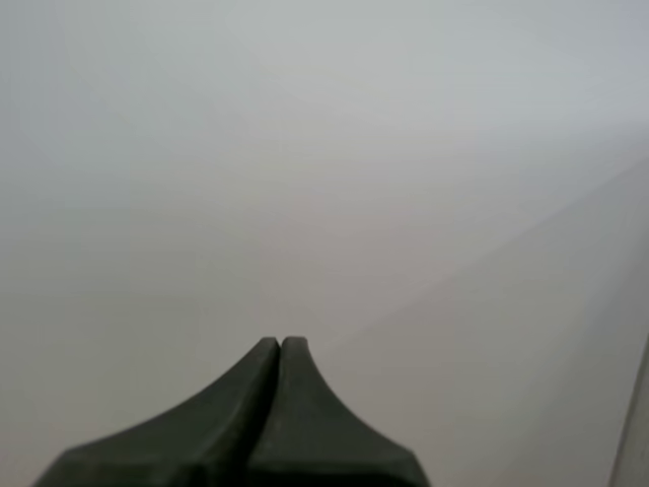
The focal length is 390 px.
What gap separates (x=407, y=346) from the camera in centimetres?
45.7

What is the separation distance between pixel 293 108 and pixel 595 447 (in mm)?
555

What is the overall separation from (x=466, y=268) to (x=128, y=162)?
37.9 cm

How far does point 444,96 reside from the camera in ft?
1.30

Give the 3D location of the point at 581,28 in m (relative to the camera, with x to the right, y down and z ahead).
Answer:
(0.252, -0.217, 0.385)

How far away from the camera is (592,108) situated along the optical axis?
1.319 feet

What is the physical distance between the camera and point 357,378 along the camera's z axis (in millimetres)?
464

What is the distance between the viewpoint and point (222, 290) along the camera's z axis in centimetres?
43.6

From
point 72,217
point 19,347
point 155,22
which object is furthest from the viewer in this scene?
point 19,347

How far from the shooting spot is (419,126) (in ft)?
1.32

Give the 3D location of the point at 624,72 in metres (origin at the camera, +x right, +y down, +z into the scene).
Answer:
(0.302, -0.178, 0.395)

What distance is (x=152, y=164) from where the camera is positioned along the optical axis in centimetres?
40.4

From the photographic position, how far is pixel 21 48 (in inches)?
14.92

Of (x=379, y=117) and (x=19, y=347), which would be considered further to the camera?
(x=19, y=347)

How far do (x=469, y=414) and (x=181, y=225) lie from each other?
406 mm

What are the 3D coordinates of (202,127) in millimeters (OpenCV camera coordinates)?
(-126, -122, 397)

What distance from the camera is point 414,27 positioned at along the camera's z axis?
382 mm

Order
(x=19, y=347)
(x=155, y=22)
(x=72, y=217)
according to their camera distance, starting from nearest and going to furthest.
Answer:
(x=155, y=22) < (x=72, y=217) < (x=19, y=347)

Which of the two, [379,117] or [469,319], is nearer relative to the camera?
[379,117]

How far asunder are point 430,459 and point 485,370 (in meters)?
0.14

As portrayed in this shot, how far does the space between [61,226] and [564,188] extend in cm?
54.1

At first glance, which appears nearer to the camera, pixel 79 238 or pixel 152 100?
pixel 152 100

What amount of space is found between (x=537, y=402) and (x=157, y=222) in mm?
493
